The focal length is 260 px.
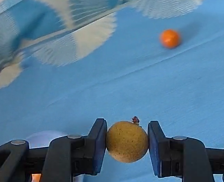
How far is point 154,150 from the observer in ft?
0.362

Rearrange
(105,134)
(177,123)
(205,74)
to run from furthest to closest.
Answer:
1. (205,74)
2. (177,123)
3. (105,134)

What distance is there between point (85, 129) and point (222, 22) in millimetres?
325

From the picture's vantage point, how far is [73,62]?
0.593 metres

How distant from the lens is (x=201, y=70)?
410 mm

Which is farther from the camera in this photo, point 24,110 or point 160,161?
point 24,110

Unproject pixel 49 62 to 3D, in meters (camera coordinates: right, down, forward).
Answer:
(-0.157, -0.071, 0.633)

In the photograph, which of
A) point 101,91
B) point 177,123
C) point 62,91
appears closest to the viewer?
point 177,123

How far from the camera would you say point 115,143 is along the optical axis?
0.127m

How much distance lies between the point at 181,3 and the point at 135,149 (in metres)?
0.490

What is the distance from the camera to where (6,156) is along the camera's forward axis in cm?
8.6

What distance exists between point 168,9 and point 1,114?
0.466 metres

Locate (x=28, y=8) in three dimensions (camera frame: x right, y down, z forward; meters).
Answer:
(-0.221, -0.210, 0.625)

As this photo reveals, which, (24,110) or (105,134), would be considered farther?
(24,110)

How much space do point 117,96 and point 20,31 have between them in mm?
367

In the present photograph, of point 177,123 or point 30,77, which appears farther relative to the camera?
point 30,77

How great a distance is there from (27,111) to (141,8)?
34.9cm

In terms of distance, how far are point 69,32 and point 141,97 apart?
1.046 ft

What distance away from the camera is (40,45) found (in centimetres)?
68.0

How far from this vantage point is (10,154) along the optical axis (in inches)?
3.34

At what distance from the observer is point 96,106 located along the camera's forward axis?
1.545 feet

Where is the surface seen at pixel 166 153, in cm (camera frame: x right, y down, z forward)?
(2.1, 2.5, 9.9)

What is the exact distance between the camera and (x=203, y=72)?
406 mm
